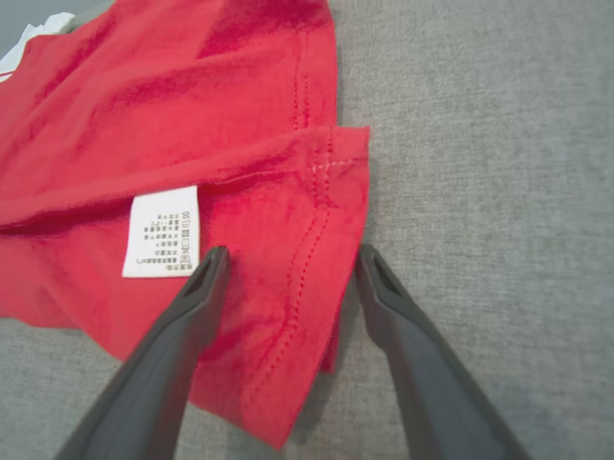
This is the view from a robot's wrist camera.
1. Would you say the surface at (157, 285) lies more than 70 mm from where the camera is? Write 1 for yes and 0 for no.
1
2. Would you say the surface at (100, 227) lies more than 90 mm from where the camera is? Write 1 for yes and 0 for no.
1
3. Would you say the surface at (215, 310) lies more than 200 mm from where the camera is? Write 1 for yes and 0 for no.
0
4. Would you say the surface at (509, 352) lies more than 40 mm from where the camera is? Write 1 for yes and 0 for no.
1
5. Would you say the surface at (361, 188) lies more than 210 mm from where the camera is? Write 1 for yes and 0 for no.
0
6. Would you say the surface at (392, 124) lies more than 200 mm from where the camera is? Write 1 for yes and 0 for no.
0
